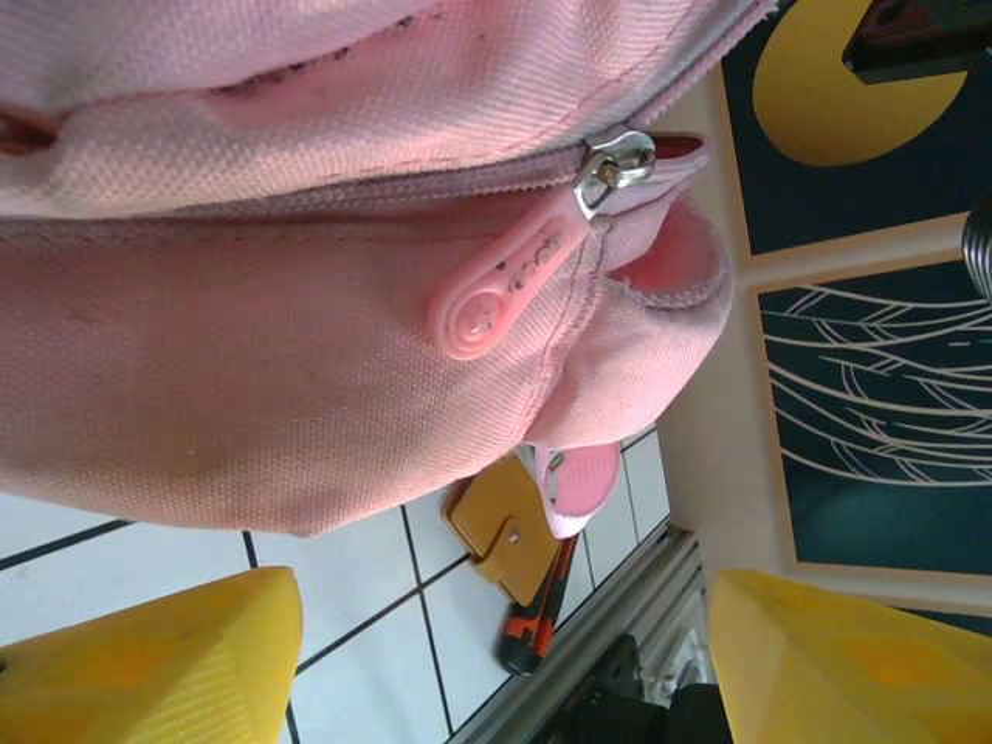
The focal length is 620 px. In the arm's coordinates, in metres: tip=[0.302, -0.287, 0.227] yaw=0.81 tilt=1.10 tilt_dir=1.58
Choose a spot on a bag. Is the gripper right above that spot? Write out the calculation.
Bag: pixel (281, 374)
Spot straight below the gripper: (12, 542)
Error right in the picture ≈ -0.025 m, after correcting for the viewing angle (in raw pixels, the point is right of the landing spot)
Error up in the picture ≈ 0.035 m
Picture right, in the arm's axes = (cos(yaw), sin(yaw)) = (cos(0.81), sin(0.81)) = (0.689, 0.724)
Picture up, in the arm's axes = (-sin(yaw), cos(yaw)) = (-0.724, 0.689)
Move = error right × picture right + error up × picture up = -0.025 × (0.689, 0.724) + 0.035 × (-0.724, 0.689) = (-0.043, 0.006) m
Target = tip + move = (0.302, -0.287) + (-0.043, 0.006) = (0.259, -0.281) m
Length of the move = √((-0.043)² + 0.006²) = 0.043 m
Lined up (within 0.02 m)? 0.043 ≥ 0.02, so no
